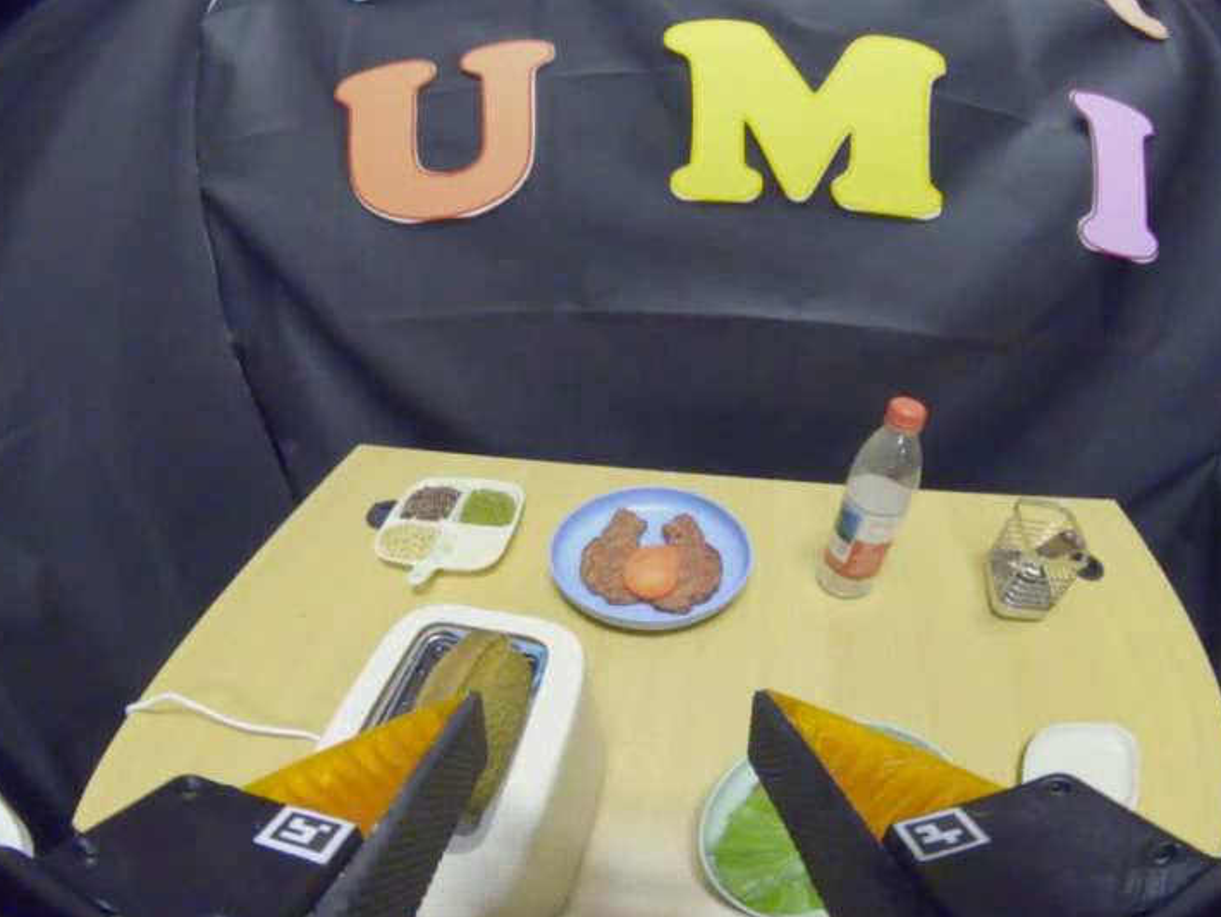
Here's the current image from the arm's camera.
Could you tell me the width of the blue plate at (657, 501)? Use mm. The real-world width of the blue plate at (657, 501) is close to 203 mm.
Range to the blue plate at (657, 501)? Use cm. Looking through the camera, the blue plate at (657, 501) is about 62.5 cm away.
